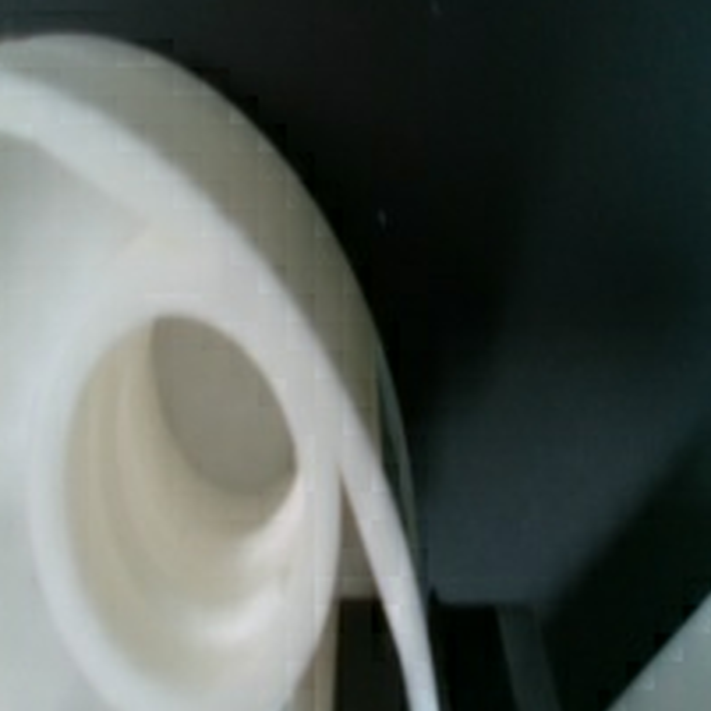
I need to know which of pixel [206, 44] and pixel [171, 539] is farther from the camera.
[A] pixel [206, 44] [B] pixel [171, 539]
B
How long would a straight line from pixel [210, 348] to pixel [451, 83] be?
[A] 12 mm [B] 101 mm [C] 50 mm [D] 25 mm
C
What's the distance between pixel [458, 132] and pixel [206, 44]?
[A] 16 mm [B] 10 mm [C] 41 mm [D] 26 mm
C
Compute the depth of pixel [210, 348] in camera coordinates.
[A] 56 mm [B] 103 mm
B
